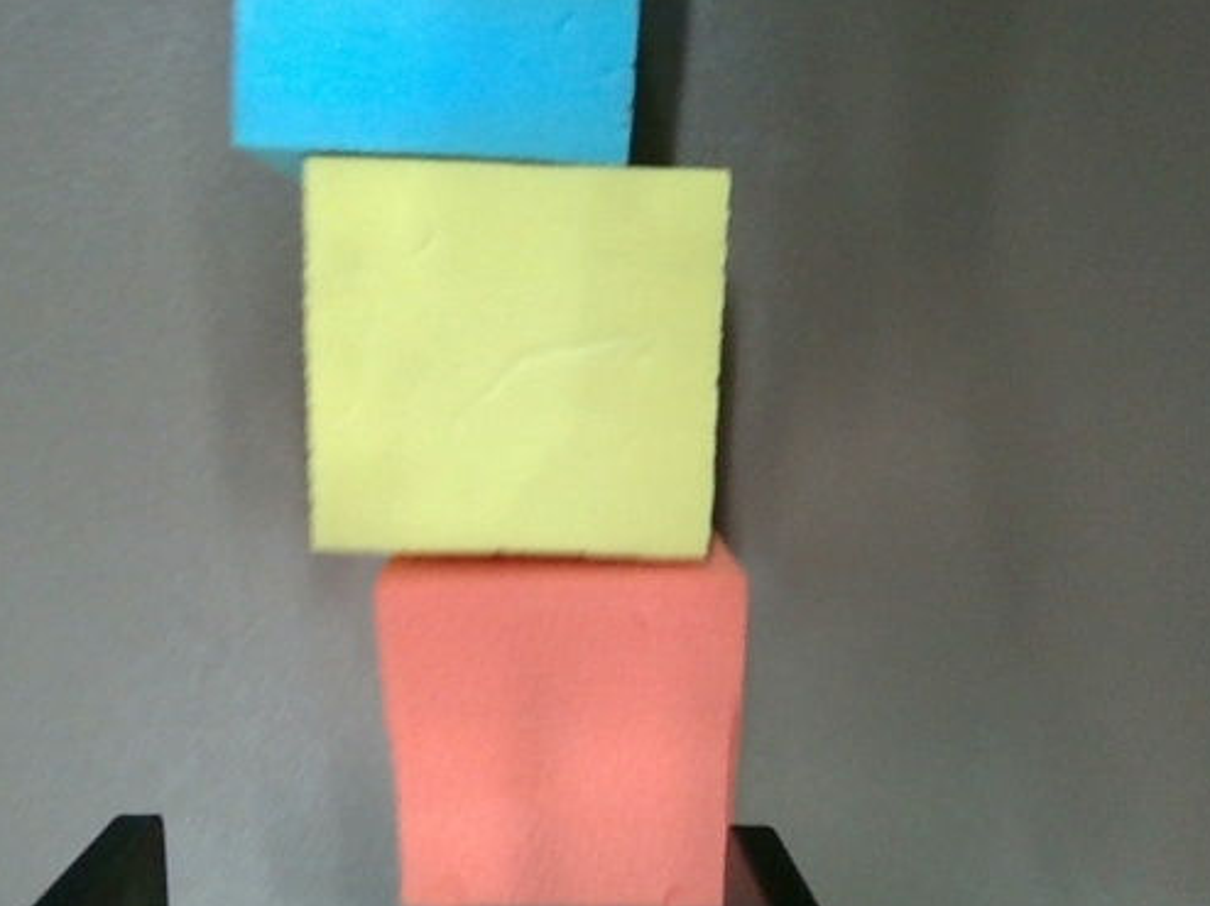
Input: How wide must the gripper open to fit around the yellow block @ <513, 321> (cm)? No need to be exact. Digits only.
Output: 6
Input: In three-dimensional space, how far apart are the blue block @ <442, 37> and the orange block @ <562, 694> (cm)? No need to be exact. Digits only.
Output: 10
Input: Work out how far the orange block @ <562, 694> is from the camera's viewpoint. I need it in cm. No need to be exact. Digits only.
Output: 16
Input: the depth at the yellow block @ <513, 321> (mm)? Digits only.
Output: 147
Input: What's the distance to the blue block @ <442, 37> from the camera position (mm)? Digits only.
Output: 141
